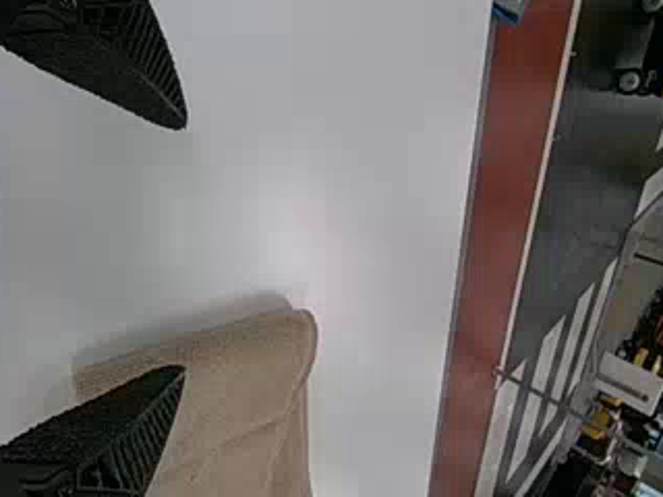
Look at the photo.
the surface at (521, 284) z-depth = 3.22 metres
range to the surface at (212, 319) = 0.33 metres
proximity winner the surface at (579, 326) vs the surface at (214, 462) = the surface at (214, 462)
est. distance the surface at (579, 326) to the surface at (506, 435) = 1.62 metres
